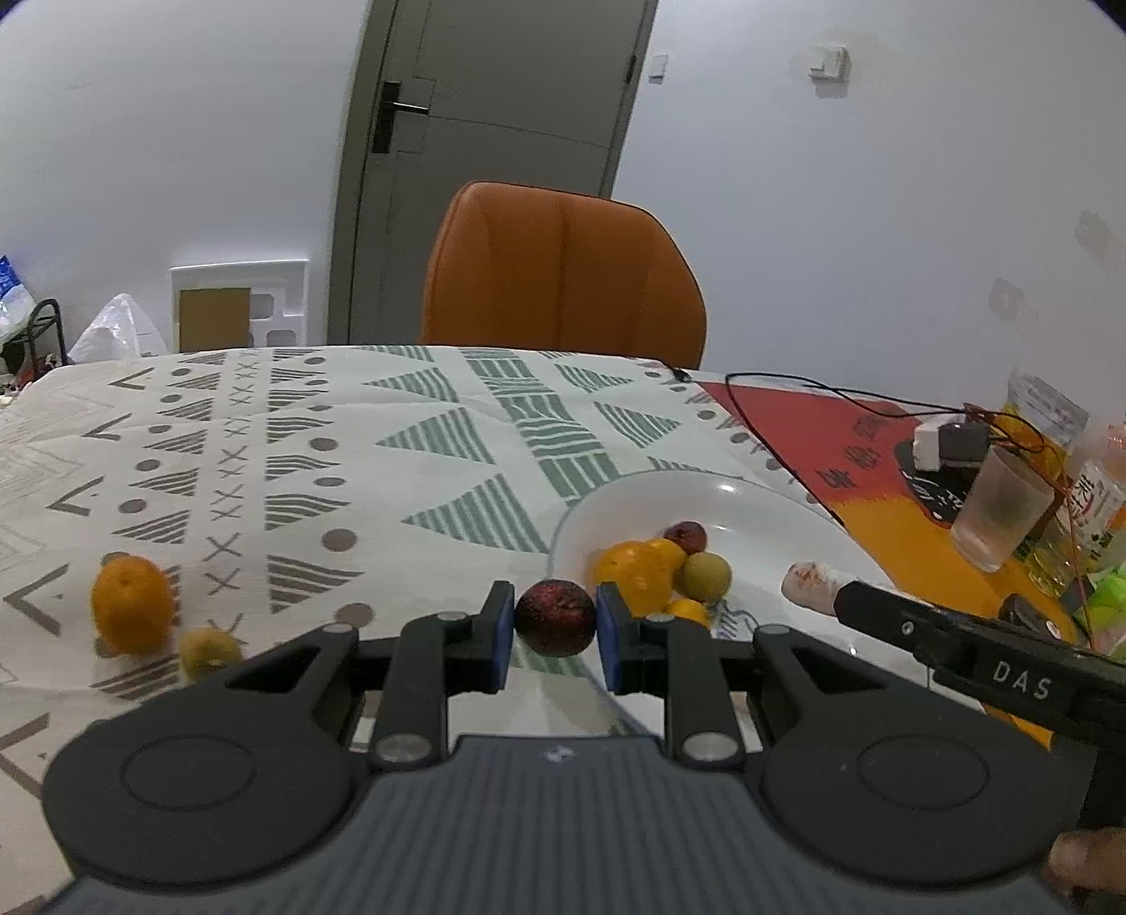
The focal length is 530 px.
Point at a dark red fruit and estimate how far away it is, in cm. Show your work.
Pixel: (554, 616)
Edge pixels: (555, 579), (555, 657)
Span in pixels = 657 - 579 = 78 px
True span ≈ 2.0 cm
Depth = focal length × true span / span in pixels = 530 × 2.0 / 78 = 13.6 cm
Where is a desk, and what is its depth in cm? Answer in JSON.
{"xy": [296, 451], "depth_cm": 30.0}
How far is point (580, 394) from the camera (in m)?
0.442
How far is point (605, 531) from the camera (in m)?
0.262
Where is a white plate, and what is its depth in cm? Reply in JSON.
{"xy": [768, 500], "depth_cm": 30.5}
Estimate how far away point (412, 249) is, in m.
1.468
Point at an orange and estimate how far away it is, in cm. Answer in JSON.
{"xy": [132, 604], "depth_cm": 15.2}
